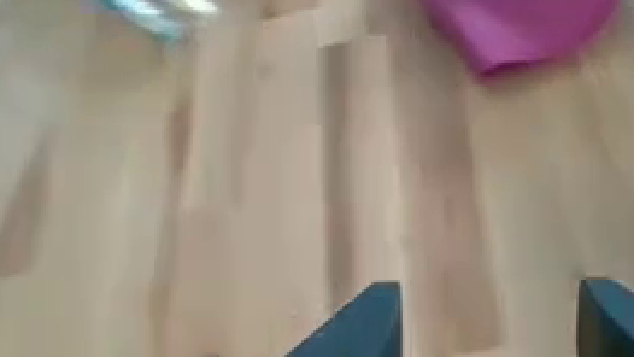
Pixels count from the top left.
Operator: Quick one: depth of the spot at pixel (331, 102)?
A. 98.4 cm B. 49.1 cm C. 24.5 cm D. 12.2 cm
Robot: B
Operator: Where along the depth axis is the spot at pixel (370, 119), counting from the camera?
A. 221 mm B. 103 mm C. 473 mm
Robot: C
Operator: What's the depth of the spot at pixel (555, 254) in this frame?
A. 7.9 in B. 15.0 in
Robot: B
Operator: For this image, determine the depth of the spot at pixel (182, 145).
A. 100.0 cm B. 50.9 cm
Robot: B
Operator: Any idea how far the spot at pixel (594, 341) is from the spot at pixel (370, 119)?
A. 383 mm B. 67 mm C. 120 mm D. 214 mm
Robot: A
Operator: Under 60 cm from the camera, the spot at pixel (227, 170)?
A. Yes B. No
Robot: A
